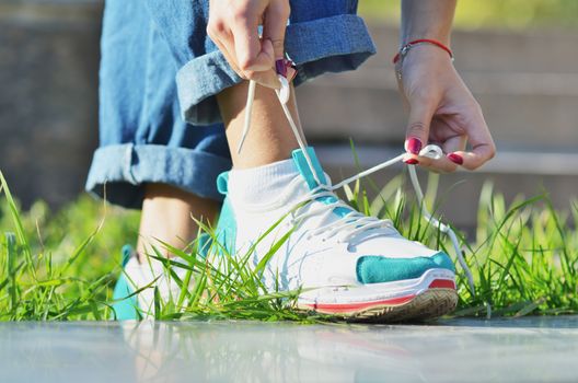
Input: Does the teal sneaker at column 142, row 287 stretch wider than 0.2 ft? True or false?
Output: true
Input: Give me the width of the sneaker at column 335, row 251, please.
Output: approx. 0.3 ft
Input: What's your best estimate of how long the sneaker at column 335, row 251 is?
Output: approx. 0.8 ft
Input: what depth is the white sock at
Output: approx. 5.0 ft
